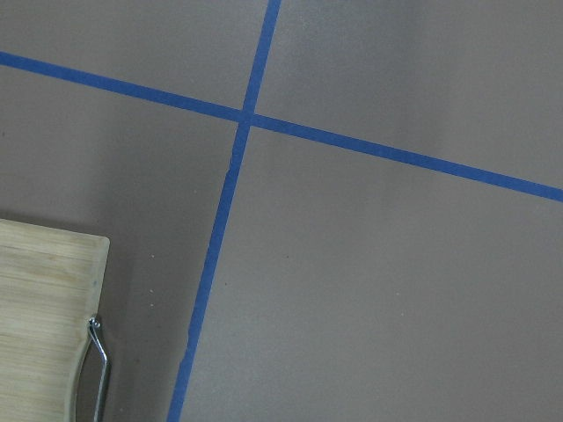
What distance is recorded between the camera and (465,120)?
1.152ft

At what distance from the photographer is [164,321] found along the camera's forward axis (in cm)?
33.8

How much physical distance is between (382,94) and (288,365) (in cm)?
24.4

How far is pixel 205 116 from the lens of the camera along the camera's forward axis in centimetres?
34.0

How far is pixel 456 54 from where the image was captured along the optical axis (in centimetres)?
35.0

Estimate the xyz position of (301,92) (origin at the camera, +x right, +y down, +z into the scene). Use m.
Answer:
(0.017, -0.099, 0.344)

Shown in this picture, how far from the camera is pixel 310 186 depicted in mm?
345

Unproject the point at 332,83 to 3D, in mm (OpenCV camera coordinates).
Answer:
(43, -107, 345)

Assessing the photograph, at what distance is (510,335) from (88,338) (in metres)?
0.356

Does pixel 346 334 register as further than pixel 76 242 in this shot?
Yes

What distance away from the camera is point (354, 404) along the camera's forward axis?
1.140ft

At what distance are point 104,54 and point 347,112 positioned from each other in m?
0.208

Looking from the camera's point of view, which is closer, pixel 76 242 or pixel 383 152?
pixel 76 242

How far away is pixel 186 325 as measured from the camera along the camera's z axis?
33.9 cm

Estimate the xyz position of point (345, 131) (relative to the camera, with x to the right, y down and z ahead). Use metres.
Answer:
(0.054, -0.067, 0.346)

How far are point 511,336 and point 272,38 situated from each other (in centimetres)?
33.1

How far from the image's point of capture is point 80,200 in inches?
13.17

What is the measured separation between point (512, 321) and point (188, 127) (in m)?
0.326

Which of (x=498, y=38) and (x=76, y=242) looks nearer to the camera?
(x=76, y=242)

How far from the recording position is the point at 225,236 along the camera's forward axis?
341mm

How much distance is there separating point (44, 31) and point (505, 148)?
402 millimetres
